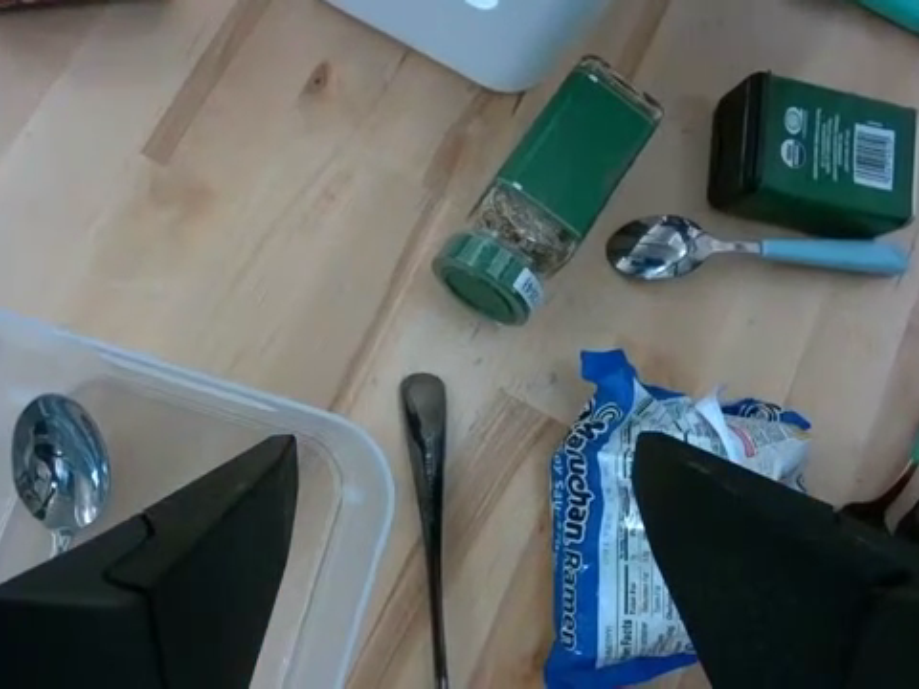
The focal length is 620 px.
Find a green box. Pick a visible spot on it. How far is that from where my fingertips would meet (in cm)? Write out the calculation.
Where the fingertips would meet: pixel (468, 458), depth ≈ 11.0 cm
Green box: pixel (808, 142), depth ≈ 27.3 cm
Forward = object depth − fingertip depth = 27.3 − 11.0 = 16.3 cm
Right of the fingertips ≈ 16.7 cm
Down from the fingertips ≈ -11.1 cm
Straight-line distance = √(forward² + right² + down²) = √(16.3² + 16.7² + (-11.1)²) = 25.8 cm
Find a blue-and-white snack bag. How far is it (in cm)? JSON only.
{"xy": [609, 546], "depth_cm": 22.9}
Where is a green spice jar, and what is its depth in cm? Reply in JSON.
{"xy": [531, 200], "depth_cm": 23.4}
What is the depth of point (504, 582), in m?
0.258
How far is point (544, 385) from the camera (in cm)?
27.1
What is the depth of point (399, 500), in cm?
25.5
